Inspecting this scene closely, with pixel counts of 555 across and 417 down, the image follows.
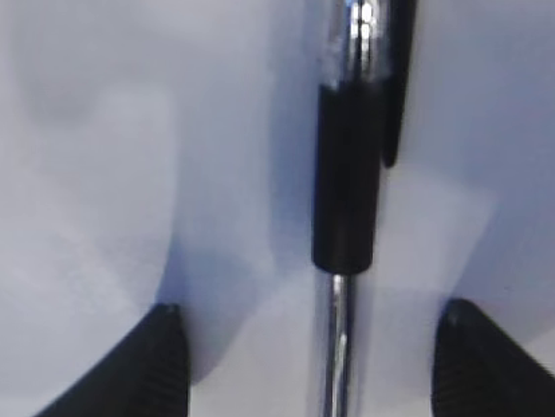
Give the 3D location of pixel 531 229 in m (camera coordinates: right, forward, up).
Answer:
(0.043, 0.109, -0.004)

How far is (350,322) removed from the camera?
0.120 metres

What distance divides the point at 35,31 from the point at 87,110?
0.014 meters

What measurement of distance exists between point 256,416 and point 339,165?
2.36 inches

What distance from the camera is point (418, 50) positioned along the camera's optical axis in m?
0.097

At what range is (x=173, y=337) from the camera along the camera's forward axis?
4.26 inches

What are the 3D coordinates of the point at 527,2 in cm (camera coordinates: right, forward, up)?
(3.6, 9.2, 3.0)

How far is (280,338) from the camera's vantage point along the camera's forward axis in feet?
0.406

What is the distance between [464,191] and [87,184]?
0.205 feet

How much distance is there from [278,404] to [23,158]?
0.066 metres

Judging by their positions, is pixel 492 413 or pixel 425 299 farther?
pixel 425 299

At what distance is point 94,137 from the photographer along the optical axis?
107 millimetres

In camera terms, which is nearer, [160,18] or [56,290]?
[160,18]

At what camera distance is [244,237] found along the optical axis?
11.4cm

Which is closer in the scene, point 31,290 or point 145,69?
point 145,69

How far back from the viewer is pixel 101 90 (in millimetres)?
104

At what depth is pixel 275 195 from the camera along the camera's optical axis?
0.110 m

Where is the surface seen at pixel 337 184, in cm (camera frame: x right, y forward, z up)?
(0.9, 10.2, 0.4)

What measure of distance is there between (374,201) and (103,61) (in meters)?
0.047

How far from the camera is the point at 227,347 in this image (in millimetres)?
126

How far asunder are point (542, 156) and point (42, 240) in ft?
0.280
